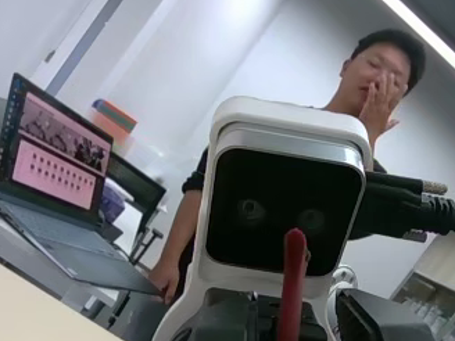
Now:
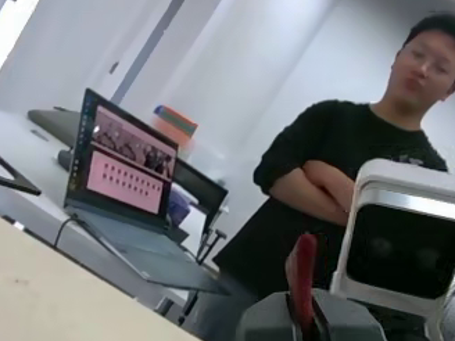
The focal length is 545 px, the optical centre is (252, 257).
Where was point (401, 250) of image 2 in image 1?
moved
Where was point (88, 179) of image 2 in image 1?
[13, 170]
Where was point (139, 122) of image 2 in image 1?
[72, 113]
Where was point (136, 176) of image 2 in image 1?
[67, 169]
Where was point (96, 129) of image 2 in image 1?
[24, 117]
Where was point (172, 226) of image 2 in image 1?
[105, 223]
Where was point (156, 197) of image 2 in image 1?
[88, 192]
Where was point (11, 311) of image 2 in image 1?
out of view
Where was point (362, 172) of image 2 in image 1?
moved
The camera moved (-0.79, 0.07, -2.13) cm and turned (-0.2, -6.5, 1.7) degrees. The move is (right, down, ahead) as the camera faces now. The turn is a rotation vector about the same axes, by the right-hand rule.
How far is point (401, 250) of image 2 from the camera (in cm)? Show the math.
Match in image 1: it moved, so can't triangulate
Depth ≈ 21.5 cm
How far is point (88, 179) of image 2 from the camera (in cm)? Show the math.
Match in image 1: (13, 170)
Lens distortion: small
Corrected for the turn = (13, 170) rotated by (0.2, 6.5, -1.7) degrees = (81, 178)
Disparity in x = 81 − 88 = -7 px, too small to triangulate
Depth ≈ 98.1 cm
